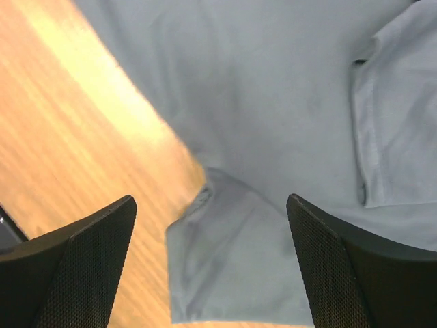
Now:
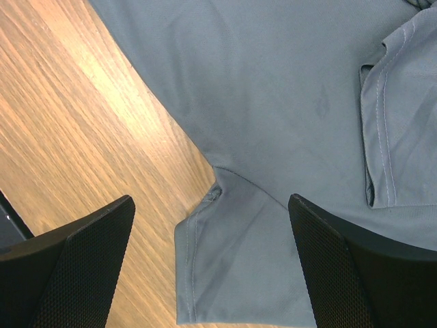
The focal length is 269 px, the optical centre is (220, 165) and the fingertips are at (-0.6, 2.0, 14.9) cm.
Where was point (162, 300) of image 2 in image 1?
[157, 299]
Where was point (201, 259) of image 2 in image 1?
[194, 260]
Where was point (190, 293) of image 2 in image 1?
[184, 293]
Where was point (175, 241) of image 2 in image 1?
[168, 242]
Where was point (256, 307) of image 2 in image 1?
[250, 306]
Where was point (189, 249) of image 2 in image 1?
[181, 250]
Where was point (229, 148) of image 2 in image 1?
[219, 149]
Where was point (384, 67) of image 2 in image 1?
[377, 63]
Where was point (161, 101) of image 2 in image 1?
[150, 101]
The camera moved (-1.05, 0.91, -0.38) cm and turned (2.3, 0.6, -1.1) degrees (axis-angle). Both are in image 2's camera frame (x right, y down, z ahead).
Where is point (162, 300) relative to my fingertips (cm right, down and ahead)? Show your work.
In image 1: (157, 299)
Lens distortion: small
Corrected for the turn = (157, 299) rotated by (-2.3, -0.6, 1.1) degrees = (150, 312)
Disparity in x = 150 - 162 = -12 px
Pixels from centre = 150 - 220 = -70 px
Depth = (focal length * move right - pixels from centre * move ahead) / disparity = (269 * (-1.05) - (-70) * (-0.38)) / (-12) = (-282.45 - 26.6) / (-12) = -309.05 / (-12) = 25.8 cm
Right of the camera: about -5.6 cm
Down from the camera: about 13.1 cm
Offset = (right, down, depth) - fingertips = (-5.6, 13.1, 25.8) - (-0.6, 2.0, 14.9) = (-5.0, 11.1, 10.9) cm
If I closed now, would that point be between the fingertips? no
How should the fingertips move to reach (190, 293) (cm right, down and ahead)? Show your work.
In image 1: (184, 293)
Lens distortion: small
Corrected for the turn = (184, 293) rotated by (-2.3, -0.6, 1.1) degrees = (178, 306)
Disparity in y = 306 - 293 = 13 px
Pixels from centre = 306 - 165 = 141 px
Depth = (focal length * move down - pixels from centre * move ahead) / disparity = (269 * 0.91 - 141 * (-0.38)) / 13 = (244.79 - (-53.58)) / 13 = 298.37 / 13 = 23.0 cm
Right of the camera = (x - centre x) * depth / focal length = (190 - 220) * 23.0 / 269 = -2.6 cm
Down from the camera = (y - centre y) * depth / focal length = (293 - 165) * 23.0 / 269 = 10.9 cm
Offset = (right, down, depth) - fingertips = (-2.6, 10.9, 23.0) - (-0.6, 2.0, 14.9) = (-2.0, 8.9, 8.1) cm
If I closed now, would that point be between the fingertips? no
